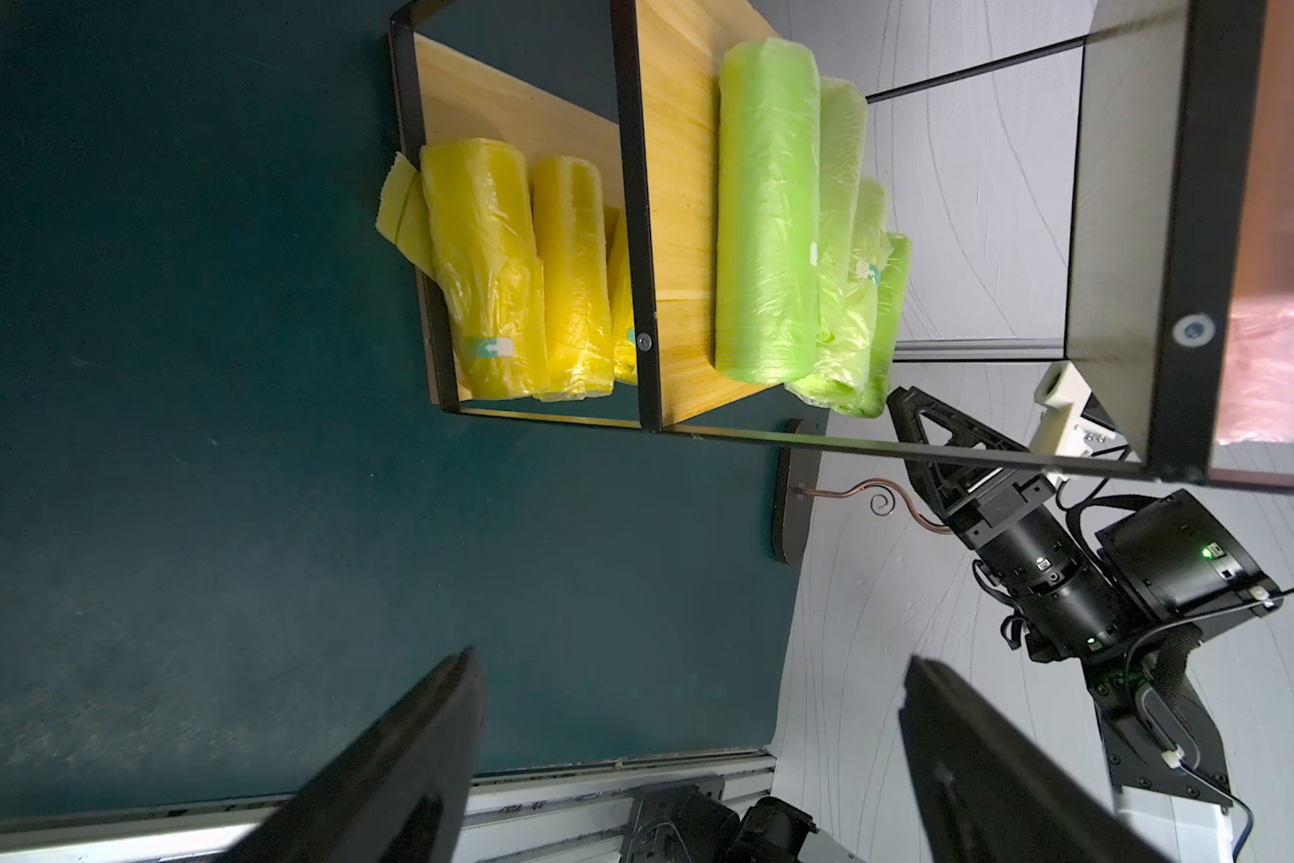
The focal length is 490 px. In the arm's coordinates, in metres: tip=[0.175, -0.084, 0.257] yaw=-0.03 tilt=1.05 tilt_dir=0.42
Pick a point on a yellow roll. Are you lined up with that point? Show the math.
Yellow roll: at (476, 171)
Spot straight below the gripper: (243, 499)
Gap right in the image ≈ 0.083 m
Gap up in the image ≈ 0.151 m
Image right, in the arm's axes = (cos(yaw), sin(yaw)) = (cos(-0.03), sin(-0.03)) = (1.000, -0.030)
Image up, in the arm's axes = (-sin(yaw), cos(yaw)) = (0.030, 1.000)
Move = gap right × image right + gap up × image up = 0.083 × (1.000, -0.030) + 0.151 × (0.030, 1.000) = (0.088, 0.149) m
New position = tip + move = (0.175, -0.084) + (0.088, 0.149) = (0.263, 0.065) m
Distance to move = √(0.088² + 0.149²) = 0.173 m
Lined up (within 0.02 m)? 0.173 ≥ 0.02, so no
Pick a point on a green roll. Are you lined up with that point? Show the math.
Green roll: at (769, 113)
Spot straight below the gripper: (243, 499)
Gap right in the image ≈ 0.126 m
Gap up in the image ≈ 0.158 m
Image right, in the arm's axes = (cos(yaw), sin(yaw)) = (cos(-0.03), sin(-0.03)) = (1.000, -0.030)
Image up, in the arm's axes = (-sin(yaw), cos(yaw)) = (0.030, 1.000)
Move = gap right × image right + gap up × image up = 0.126 × (1.000, -0.030) + 0.158 × (0.030, 1.000) = (0.131, 0.154) m
New position = tip + move = (0.175, -0.084) + (0.131, 0.154) = (0.306, 0.070) m
Distance to move = √(0.131² + 0.154²) = 0.202 m
Lined up (within 0.02 m)? 0.202 ≥ 0.02, so no
